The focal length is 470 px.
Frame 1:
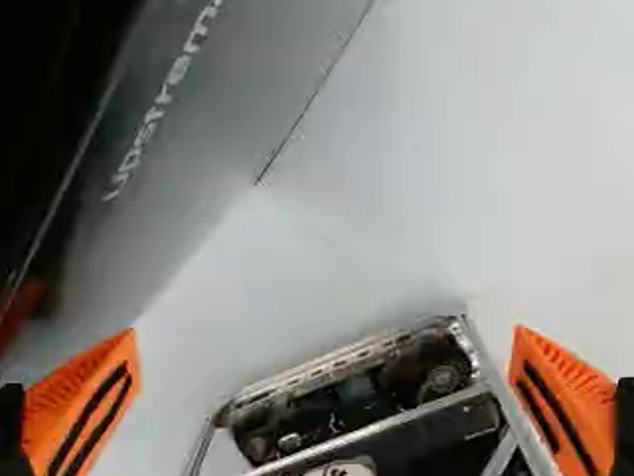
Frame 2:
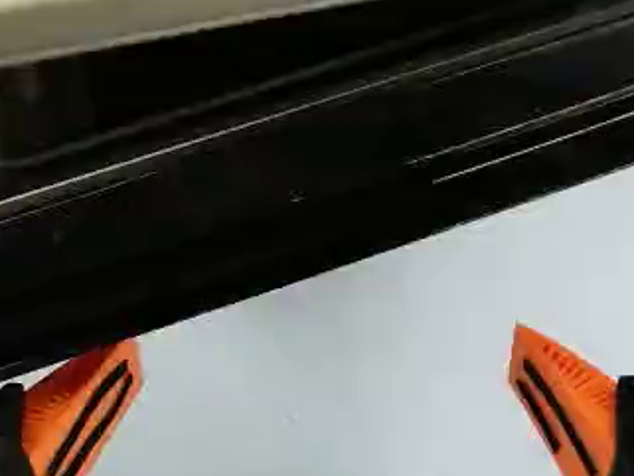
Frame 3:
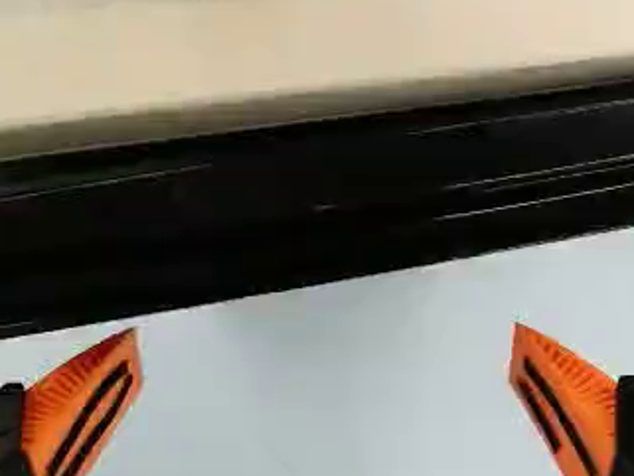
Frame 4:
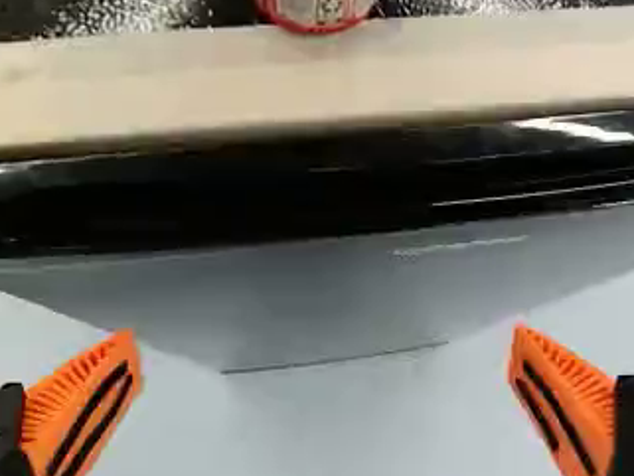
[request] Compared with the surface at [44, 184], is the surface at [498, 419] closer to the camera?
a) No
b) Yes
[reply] a
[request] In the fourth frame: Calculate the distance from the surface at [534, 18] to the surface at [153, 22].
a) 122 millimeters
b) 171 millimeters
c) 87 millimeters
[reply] b
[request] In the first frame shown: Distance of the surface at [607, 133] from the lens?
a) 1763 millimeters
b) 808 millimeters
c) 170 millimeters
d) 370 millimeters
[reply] b
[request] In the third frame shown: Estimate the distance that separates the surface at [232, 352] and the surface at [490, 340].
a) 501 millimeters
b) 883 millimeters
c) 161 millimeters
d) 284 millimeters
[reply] a
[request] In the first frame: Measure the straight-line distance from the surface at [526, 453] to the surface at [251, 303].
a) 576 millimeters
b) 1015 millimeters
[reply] a
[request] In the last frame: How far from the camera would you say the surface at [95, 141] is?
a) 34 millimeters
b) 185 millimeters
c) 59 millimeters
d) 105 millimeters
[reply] b
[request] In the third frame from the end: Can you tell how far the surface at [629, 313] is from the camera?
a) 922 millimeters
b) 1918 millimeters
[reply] a
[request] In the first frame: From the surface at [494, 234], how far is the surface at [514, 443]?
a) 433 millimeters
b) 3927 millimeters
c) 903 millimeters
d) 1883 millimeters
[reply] a
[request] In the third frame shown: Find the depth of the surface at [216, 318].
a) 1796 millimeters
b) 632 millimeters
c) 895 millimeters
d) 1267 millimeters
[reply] c
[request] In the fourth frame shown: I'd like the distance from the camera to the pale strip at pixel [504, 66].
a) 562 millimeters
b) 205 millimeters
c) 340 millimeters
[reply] b
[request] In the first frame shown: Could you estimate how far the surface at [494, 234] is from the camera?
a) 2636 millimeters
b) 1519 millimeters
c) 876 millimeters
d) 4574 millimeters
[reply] c
